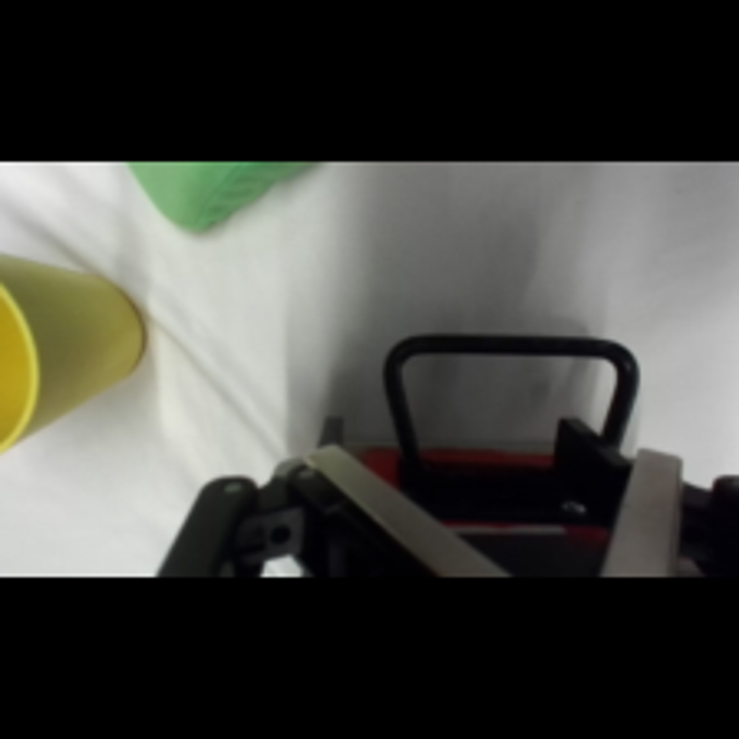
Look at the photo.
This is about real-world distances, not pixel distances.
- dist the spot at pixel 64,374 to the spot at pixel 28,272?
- 1.5 inches
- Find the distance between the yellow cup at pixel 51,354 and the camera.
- 5.5 inches
